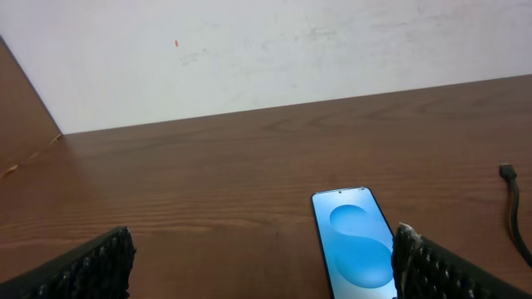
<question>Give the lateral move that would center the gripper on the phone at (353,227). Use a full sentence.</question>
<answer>To line the gripper up with the phone at (353,227), it needs to move 9.1 centimetres to the right.</answer>
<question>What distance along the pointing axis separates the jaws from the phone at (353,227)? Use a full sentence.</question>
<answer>To be level with the phone at (353,227), the gripper must still advance 15.0 centimetres.</answer>
